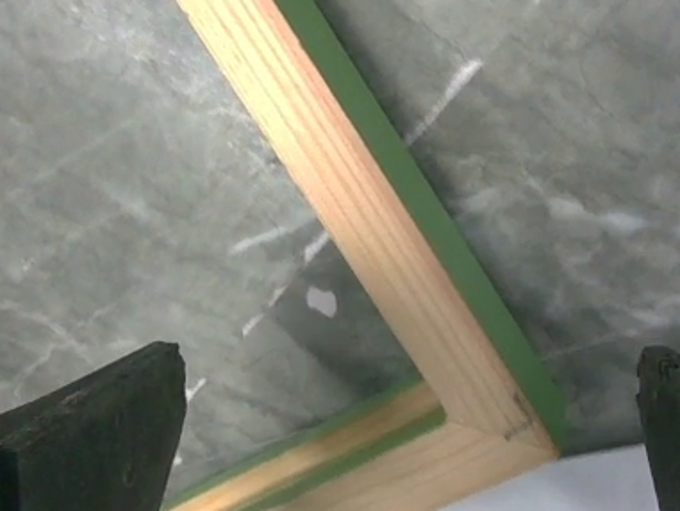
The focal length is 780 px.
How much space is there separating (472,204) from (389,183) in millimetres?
28

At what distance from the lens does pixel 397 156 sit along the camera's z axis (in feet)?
0.46

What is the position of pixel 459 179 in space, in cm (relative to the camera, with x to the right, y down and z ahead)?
(2.4, -1.5, 15.3)

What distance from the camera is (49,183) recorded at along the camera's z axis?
0.605 ft

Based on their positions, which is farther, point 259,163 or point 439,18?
point 259,163

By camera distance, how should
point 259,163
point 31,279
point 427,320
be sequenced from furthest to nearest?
point 31,279 > point 259,163 > point 427,320

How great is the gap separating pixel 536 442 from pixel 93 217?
0.362 ft

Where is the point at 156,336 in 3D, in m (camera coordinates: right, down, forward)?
(-0.042, 0.019, 0.188)

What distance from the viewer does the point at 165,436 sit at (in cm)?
14.4

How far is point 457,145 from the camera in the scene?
0.15 metres

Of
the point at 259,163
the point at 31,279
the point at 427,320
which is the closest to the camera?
the point at 427,320

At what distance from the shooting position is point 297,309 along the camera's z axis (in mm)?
174

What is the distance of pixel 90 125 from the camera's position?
17.7 centimetres

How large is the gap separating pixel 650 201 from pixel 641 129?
1.4 cm

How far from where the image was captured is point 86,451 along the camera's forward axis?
114 millimetres

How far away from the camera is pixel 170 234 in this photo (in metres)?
0.18

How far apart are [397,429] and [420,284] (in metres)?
0.03

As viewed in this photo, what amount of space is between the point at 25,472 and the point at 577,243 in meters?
0.10

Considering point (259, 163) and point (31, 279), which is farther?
point (31, 279)

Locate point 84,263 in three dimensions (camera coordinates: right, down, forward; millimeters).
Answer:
(-58, 2, 188)

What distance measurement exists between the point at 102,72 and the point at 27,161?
0.03 meters

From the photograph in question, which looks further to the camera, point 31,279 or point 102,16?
point 31,279

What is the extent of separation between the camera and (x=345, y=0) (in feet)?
0.49
